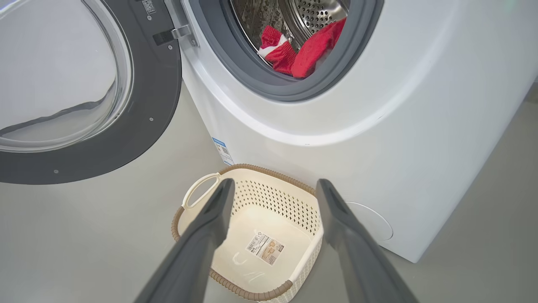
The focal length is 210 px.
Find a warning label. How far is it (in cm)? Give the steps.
Position in the image: (266, 247)
Edges: (252, 239), (278, 256)
Span in the image = √((278 - 252)² + (256 - 239)²) = 31 px
Physical span ≈ 7.3 cm
Distance from the camera = focal length × physical span / span in the image = 210 × 7.3 / 31 = 49.5 cm
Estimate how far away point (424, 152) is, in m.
0.232
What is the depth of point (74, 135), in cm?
38.1
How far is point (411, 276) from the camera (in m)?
0.367
